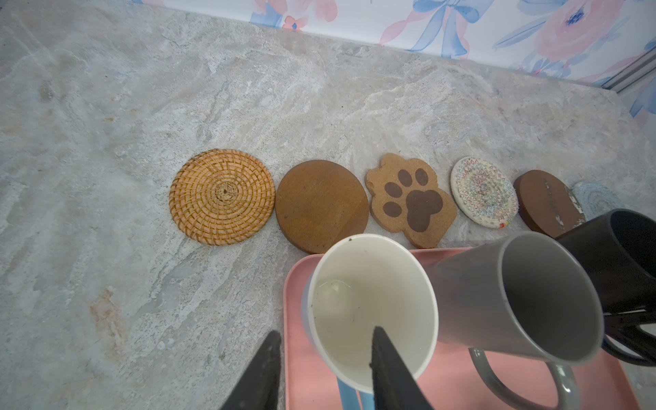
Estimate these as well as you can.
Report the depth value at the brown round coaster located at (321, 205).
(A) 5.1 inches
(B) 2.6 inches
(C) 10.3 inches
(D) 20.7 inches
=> C
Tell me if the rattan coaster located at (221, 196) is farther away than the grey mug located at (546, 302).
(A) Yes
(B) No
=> A
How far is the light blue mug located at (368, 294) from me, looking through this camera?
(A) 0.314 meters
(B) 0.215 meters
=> B
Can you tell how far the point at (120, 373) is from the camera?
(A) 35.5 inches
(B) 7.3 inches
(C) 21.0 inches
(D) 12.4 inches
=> B
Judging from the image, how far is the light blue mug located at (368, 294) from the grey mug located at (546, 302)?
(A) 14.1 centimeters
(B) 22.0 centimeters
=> A
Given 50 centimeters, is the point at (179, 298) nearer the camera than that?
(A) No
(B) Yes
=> B
